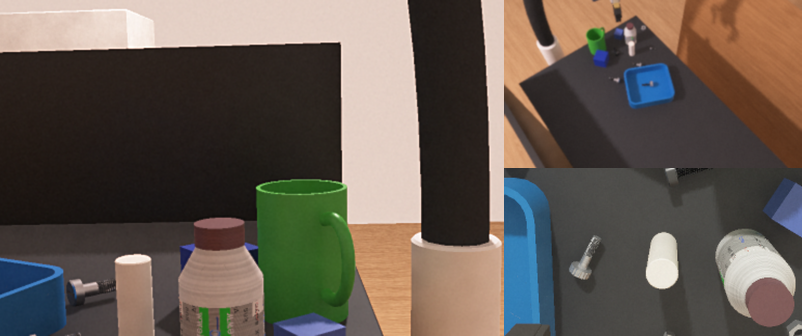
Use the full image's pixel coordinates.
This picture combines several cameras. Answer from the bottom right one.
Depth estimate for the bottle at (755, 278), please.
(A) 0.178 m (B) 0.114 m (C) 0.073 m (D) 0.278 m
D
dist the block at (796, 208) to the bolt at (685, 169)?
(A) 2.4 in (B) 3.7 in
B
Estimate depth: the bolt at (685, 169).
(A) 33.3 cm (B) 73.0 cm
A
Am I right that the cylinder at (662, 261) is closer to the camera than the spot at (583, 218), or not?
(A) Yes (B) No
A
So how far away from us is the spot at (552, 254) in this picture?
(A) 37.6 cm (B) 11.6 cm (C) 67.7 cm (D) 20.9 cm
A
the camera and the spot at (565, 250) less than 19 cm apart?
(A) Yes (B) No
B
